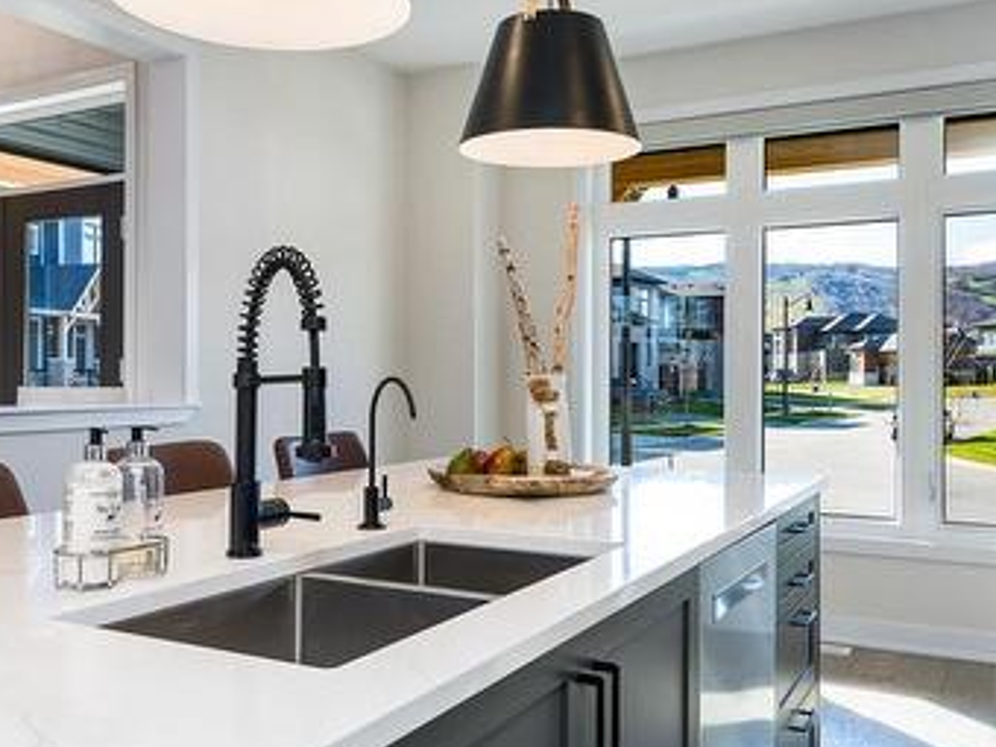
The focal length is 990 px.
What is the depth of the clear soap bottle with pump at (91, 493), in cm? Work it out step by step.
Opposite edges: (96, 429), (89, 557)
Real size ≈ 17.2 cm
Size in pixels = √((96 - 89)² + (557 - 429)²) = 128 px
Distance from the camera = focal length × real size / size in pixels = 990 × 17.2 / 128 = 133.0 cm
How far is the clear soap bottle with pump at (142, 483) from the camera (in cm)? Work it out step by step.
Opposite edges: (138, 426), (145, 539)
Real size ≈ 17.3 cm
Size in pixels = √((145 - 138)² + (539 - 426)²) = 113 px
Distance from the camera = focal length × real size / size in pixels = 990 × 17.3 / 113 = 151.6 cm
